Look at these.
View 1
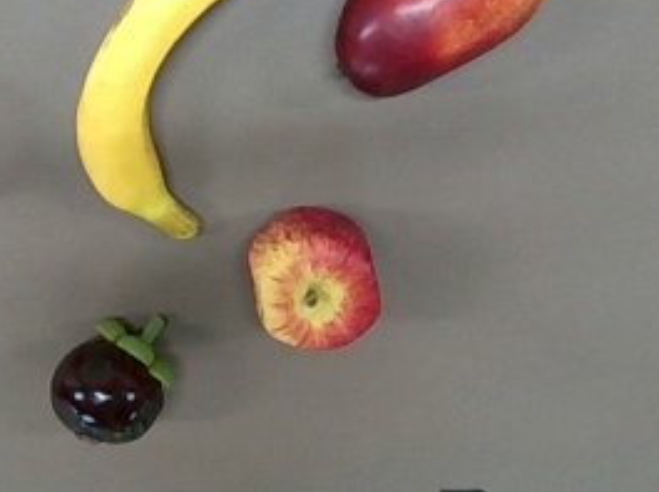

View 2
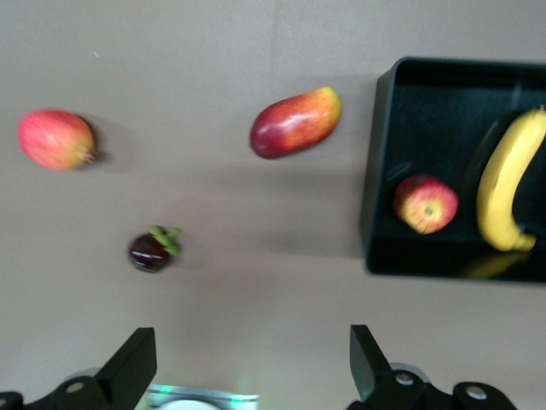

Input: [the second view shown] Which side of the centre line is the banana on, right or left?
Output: right
